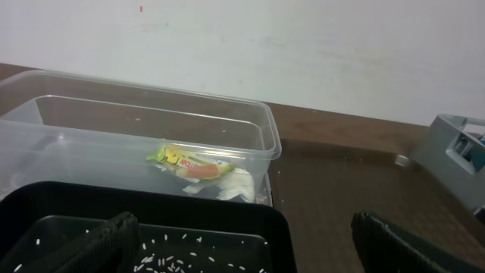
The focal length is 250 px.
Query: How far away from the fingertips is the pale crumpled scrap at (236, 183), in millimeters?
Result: around 190 millimeters
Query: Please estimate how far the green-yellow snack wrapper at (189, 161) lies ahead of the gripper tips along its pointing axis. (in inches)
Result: around 5.8 inches
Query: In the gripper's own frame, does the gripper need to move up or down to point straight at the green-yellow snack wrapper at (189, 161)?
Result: down
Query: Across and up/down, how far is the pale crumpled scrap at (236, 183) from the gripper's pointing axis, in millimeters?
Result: left: 8 millimeters, down: 100 millimeters
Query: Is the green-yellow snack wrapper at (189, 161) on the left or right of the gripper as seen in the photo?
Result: left
